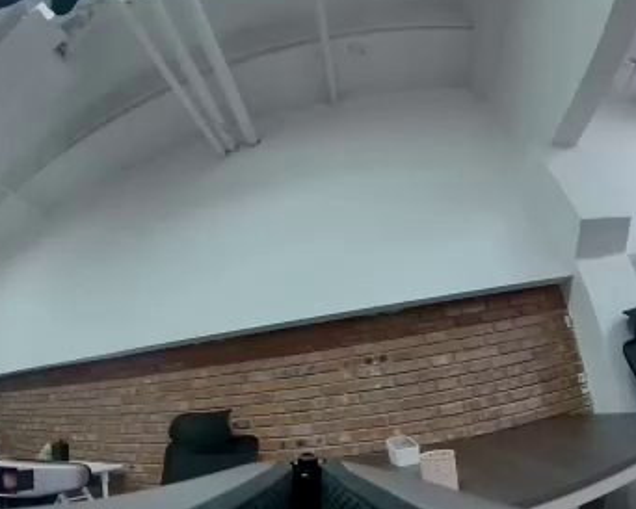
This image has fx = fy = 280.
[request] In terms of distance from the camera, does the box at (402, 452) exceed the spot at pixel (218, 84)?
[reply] No.
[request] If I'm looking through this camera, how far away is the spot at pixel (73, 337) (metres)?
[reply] Its depth is about 1.525 m.
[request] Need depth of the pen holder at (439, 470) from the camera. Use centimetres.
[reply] 47.2 cm.
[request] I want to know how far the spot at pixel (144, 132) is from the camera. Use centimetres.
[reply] Depth: 215.3 cm.
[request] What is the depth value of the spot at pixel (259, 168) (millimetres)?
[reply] About 1916 mm from the camera.
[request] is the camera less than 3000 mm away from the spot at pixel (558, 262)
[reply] Yes.
